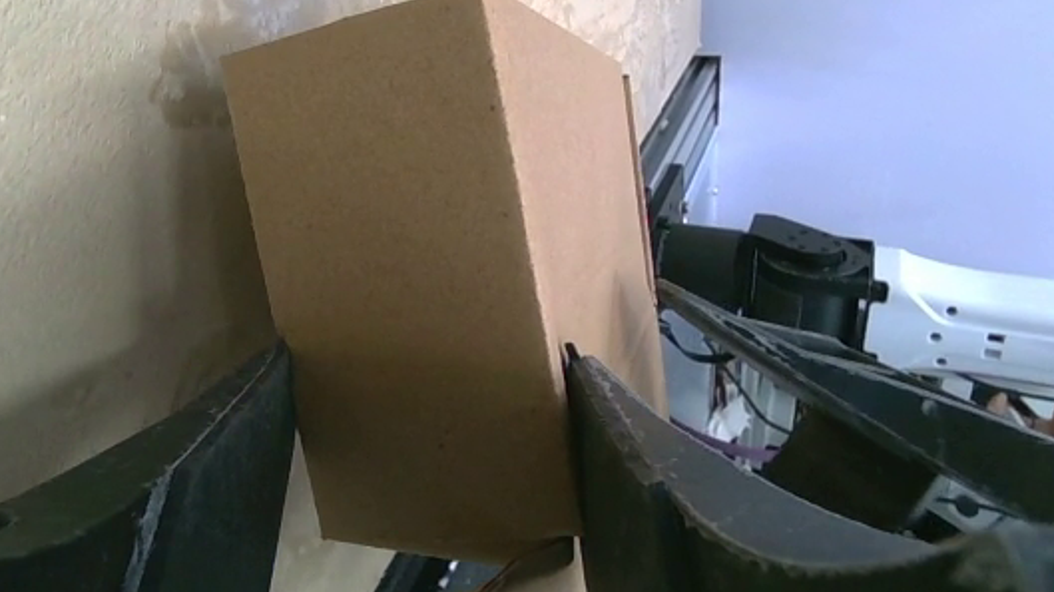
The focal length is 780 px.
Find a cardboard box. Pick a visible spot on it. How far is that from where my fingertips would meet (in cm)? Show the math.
Where the fingertips would meet: at (432, 362), depth ≈ 14.8 cm
Cardboard box: at (437, 142), depth ≈ 12.7 cm
Ahead = object depth − fingertip depth = 12.7 − 14.8 = -2.1 cm
Right of the fingertips ≈ 0.2 cm
Down from the fingertips ≈ -3.9 cm
Distance = √(ahead² + right² + down²) = √((-2.1)² + 0.2² + (-3.9)²) = 4.4 cm
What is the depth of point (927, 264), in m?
0.47
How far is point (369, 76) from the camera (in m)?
0.13
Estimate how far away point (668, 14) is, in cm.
56.8
